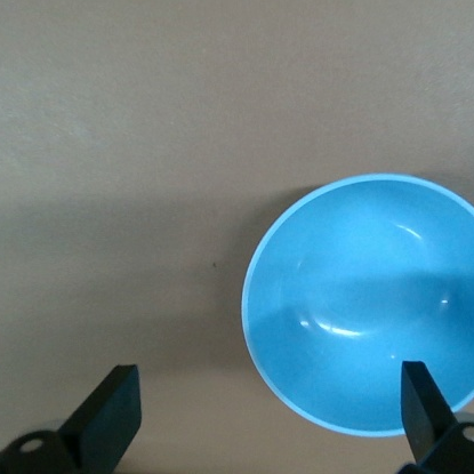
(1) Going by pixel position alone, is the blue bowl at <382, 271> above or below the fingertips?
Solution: above
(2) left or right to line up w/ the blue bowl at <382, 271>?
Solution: right
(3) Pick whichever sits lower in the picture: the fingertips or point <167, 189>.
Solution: the fingertips
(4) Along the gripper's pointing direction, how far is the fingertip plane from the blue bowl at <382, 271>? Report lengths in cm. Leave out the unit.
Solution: 10.2
